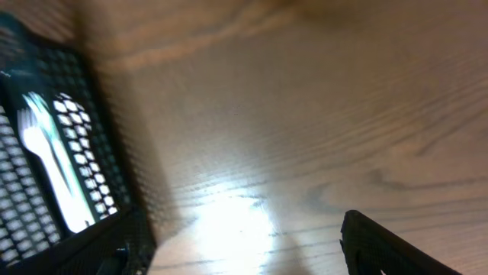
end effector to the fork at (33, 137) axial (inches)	7.2
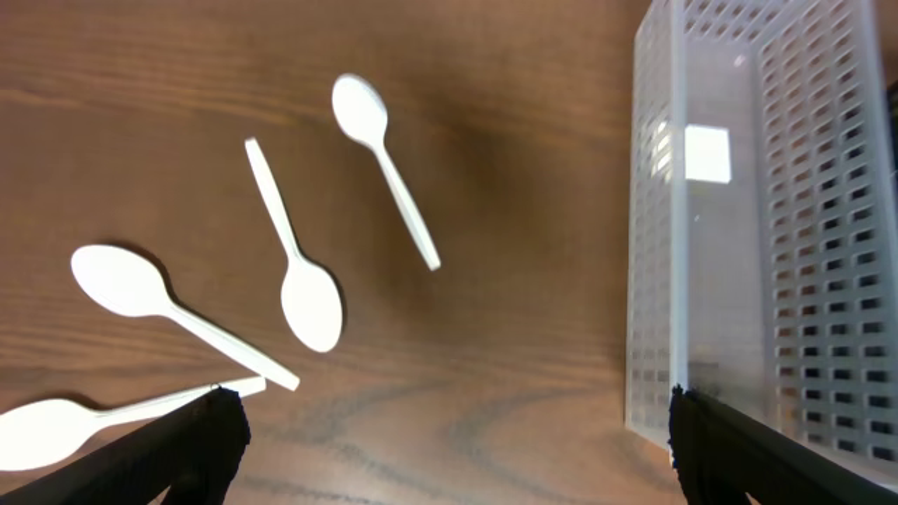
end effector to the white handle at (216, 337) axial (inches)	7.1
